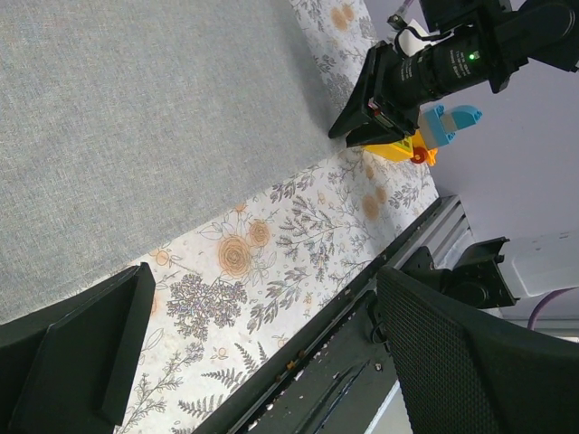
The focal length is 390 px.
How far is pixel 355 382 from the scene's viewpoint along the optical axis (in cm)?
46.2

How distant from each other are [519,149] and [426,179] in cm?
17.0

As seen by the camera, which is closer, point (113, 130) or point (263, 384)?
point (113, 130)

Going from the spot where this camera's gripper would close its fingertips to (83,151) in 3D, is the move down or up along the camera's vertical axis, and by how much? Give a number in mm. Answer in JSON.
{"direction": "up", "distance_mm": 72}

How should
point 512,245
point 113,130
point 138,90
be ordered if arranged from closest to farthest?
point 113,130, point 138,90, point 512,245

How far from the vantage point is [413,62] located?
0.450 metres

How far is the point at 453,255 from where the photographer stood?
0.732 m

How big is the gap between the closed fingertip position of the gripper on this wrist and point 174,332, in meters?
0.206

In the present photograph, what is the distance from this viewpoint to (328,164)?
521 mm

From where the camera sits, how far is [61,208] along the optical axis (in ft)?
0.909

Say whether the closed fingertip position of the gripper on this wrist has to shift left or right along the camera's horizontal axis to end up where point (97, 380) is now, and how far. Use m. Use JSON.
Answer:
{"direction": "left", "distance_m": 0.040}

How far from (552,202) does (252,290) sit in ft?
2.018

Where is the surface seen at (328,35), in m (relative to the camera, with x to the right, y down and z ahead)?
(0.058, -0.273, 0.590)

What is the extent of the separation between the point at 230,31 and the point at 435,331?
1.420 ft

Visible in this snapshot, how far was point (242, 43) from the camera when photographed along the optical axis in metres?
0.452

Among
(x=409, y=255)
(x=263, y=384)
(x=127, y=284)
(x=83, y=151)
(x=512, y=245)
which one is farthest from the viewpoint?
(x=409, y=255)

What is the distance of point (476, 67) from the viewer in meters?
0.409

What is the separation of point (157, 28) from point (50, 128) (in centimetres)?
15.6

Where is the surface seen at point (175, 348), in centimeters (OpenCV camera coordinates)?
(-9.6, 11.0, 31.7)

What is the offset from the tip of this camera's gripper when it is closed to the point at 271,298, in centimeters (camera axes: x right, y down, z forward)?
(-0.8, 6.5, 25.4)

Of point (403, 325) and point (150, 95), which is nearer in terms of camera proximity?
point (403, 325)

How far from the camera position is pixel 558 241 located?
42.9cm

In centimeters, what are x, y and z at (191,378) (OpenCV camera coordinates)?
(-8.3, 13.6, 32.2)

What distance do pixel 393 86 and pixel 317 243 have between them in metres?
0.207

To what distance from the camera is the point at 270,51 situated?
19.14 inches

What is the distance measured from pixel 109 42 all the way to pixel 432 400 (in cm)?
36.4
